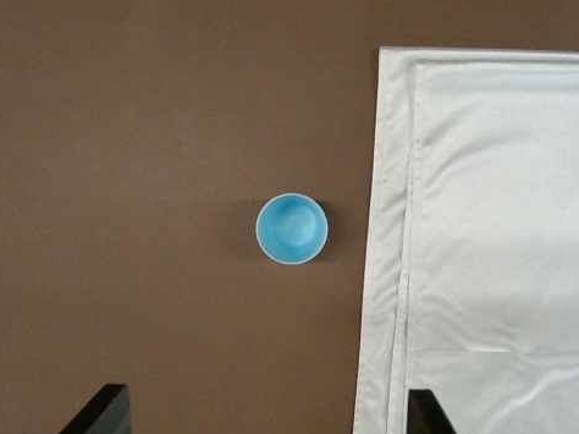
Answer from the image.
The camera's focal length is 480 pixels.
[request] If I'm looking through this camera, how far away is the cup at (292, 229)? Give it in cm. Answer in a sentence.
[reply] The depth of the cup at (292, 229) is 58.5 cm.
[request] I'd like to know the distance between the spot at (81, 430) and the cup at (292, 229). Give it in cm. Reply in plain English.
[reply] Straight-line distance, the spot at (81, 430) to the cup at (292, 229): 47.0 cm.
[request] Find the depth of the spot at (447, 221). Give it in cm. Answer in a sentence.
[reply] Seen from the camera, the spot at (447, 221) lies at a depth of 57.3 cm.
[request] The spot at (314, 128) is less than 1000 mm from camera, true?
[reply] yes
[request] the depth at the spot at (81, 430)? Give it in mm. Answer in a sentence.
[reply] The estimated depth of the spot at (81, 430) from the camera is 120 mm.
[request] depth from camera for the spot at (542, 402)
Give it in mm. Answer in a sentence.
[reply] Looking through the camera, the spot at (542, 402) is about 571 mm away.
